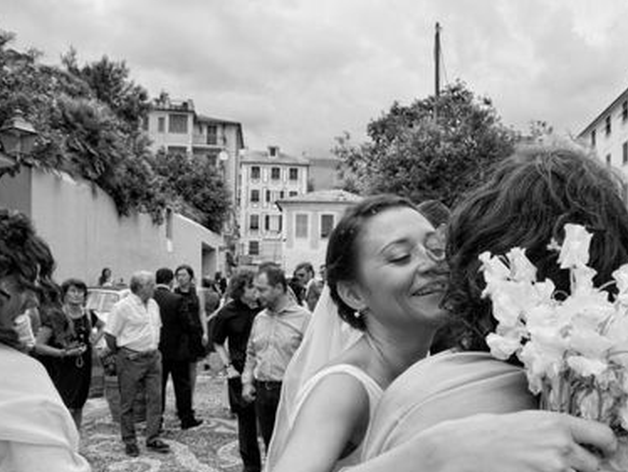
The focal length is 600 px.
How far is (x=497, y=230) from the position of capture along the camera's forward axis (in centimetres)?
107

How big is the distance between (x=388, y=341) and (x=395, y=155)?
20172 millimetres

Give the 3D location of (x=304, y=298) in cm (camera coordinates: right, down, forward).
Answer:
(-13, 104, 1004)

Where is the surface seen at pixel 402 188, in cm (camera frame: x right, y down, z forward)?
(313, -162, 2116)

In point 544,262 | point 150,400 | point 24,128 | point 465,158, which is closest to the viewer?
point 544,262

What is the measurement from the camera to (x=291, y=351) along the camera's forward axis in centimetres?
540

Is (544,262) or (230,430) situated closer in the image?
(544,262)

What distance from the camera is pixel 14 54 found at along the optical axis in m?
15.1

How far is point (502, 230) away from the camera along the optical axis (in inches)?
42.0

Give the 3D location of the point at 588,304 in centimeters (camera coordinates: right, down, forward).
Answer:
(38, 9, 79)

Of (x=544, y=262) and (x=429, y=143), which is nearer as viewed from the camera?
(x=544, y=262)

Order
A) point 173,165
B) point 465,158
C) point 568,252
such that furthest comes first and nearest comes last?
point 173,165 > point 465,158 > point 568,252

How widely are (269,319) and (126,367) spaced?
2083 mm

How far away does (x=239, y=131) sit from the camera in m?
68.2

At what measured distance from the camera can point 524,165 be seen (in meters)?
1.13

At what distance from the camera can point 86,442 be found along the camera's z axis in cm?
709

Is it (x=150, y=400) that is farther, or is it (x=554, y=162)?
(x=150, y=400)

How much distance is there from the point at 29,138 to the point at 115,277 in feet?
18.4

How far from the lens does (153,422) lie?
6823mm

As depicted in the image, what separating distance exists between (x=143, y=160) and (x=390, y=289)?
17794 millimetres

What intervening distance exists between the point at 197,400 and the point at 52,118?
8.18 meters

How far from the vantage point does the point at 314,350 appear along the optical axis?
102 inches

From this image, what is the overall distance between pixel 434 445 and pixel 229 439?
6.85 m
